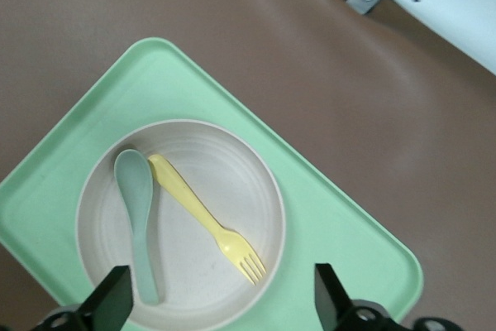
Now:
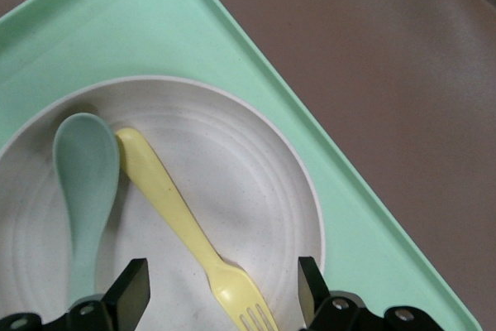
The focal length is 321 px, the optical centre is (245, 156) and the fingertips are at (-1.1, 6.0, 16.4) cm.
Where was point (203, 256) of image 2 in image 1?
[210, 227]
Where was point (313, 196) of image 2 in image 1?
[274, 182]
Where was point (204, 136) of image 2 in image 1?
[201, 151]
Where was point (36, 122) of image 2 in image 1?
[103, 158]
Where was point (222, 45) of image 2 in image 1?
[206, 92]
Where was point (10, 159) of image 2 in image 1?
[92, 182]
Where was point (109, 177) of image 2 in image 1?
[148, 185]
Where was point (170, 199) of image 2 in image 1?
[185, 193]
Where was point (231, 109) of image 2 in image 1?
[216, 132]
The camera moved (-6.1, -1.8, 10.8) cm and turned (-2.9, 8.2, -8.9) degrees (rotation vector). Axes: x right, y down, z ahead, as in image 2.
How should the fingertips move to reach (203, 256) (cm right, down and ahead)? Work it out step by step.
Match in image 1: (210, 227)
Lens distortion: small
Corrected for the turn = (210, 227) rotated by (2.9, -8.2, 8.9) degrees = (154, 202)
Parallax in y = 202 − 256 = -54 px
Pixels from centre = 202 − 156 = 46 px
Depth = (focal length × move down − pixels from centre × move ahead) / parallax = (321 × (-1.8) − 46 × 10.8) / (-54) = (-577.8 − 496.8) / (-54) = -1074.6 / (-54) = 19.9 cm
Right of the camera = (x − centre x) × depth / focal length = (203 − 245) × 19.9 / 321 = -2.6 cm
Down from the camera = (y − centre y) × depth / focal length = (256 − 156) × 19.9 / 321 = 6.2 cm
Offset = (right, down, depth) − fingertips = (-2.6, 6.2, 19.9) − (-1.1, 6.0, 16.4) = (-1.5, 0.2, 3.5) cm
Between the fingers? no
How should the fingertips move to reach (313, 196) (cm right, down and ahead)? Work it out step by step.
Match in image 1: (274, 182)
Lens distortion: small
Corrected for the turn = (274, 182) rotated by (2.9, -8.2, 8.9) degrees = (225, 166)
Parallax in x = 225 − 313 = -88 px
Pixels from centre = 225 − 245 = -20 px
Depth = (focal length × move right − pixels from centre × move ahead) / parallax = (321 × (-6.1) − (-20) × 10.8) / (-88) = (-1958.1 − (-216)) / (-88) = -1742.1 / (-88) = 19.8 cm
Right of the camera = (x − centre x) × depth / focal length = (313 − 245) × 19.8 / 321 = 4.2 cm
Down from the camera = (y − centre y) × depth / focal length = (196 − 156) × 19.8 / 321 = 2.5 cm
Offset = (right, down, depth) − fingertips = (4.2, 2.5, 19.8) − (-1.1, 6.0, 16.4) = (5.3, -3.5, 3.4) cm
Between the fingers? no
